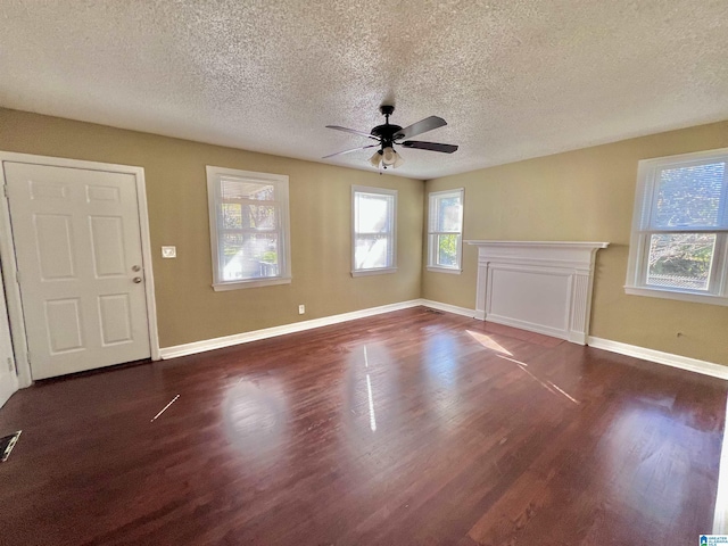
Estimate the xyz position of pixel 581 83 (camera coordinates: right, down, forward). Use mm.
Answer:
(1593, -1385, 2207)

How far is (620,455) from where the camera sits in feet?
6.34

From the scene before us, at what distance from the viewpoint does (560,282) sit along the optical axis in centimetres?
410

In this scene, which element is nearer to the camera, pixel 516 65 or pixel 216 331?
pixel 516 65

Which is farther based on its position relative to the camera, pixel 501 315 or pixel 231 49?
pixel 501 315

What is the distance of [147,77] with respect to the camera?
2127 millimetres

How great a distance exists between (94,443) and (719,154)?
5.82m

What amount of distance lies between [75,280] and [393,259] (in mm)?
4298

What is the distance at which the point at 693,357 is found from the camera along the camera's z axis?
124 inches

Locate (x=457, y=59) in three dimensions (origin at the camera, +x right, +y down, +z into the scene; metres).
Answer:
(0.60, -1.36, 1.92)

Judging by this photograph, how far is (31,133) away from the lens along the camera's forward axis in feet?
8.86

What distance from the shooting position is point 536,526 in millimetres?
1471

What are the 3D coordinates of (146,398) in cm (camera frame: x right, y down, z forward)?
(-189, 109, 262)

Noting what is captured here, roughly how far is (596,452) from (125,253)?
444 cm

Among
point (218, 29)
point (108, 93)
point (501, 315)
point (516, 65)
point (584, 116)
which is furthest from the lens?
point (501, 315)

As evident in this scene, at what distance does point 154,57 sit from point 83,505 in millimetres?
2586

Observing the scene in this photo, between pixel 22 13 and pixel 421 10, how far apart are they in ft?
6.56

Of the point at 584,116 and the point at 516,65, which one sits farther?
the point at 584,116

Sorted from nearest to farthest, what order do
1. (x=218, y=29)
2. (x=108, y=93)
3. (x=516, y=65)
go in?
(x=218, y=29)
(x=516, y=65)
(x=108, y=93)

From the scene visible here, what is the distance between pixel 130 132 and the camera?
10.3 feet

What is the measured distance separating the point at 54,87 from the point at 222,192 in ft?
5.35

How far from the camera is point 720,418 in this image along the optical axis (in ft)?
7.55

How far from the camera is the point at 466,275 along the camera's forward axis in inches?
209
